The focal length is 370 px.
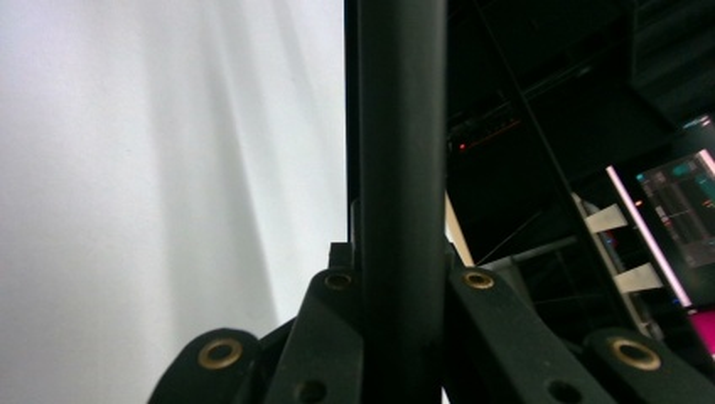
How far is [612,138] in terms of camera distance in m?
1.453

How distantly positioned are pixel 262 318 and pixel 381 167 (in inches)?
6.25

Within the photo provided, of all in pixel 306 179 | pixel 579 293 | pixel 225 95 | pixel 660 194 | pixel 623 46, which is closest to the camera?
pixel 225 95

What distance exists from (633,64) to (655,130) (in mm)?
366

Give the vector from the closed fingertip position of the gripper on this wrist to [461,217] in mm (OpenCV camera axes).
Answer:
(489, 73, 1635)

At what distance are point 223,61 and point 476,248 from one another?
182.4 centimetres

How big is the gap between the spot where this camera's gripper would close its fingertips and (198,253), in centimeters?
11.0

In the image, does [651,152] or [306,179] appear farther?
[651,152]

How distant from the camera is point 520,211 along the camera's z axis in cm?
176.6

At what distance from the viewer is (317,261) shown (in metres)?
0.243

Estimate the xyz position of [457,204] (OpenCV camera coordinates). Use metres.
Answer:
(0.506, 0.016, 1.837)

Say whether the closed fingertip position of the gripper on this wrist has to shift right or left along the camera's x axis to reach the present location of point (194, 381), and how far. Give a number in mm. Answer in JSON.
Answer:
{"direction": "left", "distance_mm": 32}

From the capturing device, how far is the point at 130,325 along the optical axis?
143 mm

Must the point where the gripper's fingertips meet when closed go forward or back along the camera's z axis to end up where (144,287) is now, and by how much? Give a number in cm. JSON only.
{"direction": "forward", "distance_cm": 4.1}

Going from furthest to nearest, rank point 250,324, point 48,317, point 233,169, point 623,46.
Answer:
point 623,46, point 233,169, point 250,324, point 48,317

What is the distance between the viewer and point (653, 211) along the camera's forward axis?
1.335 metres

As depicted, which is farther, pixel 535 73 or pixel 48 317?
pixel 535 73

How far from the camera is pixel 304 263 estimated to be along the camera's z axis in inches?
9.17

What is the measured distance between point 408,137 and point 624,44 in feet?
6.123

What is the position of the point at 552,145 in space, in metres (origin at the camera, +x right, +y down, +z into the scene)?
(0.875, -0.250, 1.632)

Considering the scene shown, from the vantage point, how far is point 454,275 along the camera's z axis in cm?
7.6

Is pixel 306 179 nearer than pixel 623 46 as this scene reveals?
Yes

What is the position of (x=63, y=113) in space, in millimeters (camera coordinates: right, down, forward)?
(-127, -38, 157)

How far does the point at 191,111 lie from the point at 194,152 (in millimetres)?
28

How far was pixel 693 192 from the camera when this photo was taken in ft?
4.206

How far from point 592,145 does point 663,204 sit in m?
0.329

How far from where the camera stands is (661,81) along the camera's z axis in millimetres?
1662
